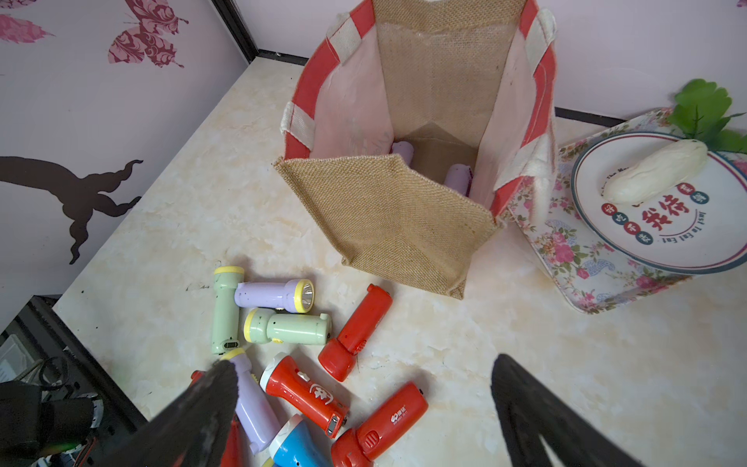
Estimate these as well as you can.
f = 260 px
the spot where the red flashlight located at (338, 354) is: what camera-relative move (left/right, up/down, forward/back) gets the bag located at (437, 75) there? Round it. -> left 13 centimeters, down 34 centimeters, forward 0 centimeters
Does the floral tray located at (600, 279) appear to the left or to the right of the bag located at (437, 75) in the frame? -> right
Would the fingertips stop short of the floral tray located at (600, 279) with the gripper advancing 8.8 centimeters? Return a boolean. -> true
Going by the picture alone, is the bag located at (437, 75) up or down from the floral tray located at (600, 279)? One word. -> up
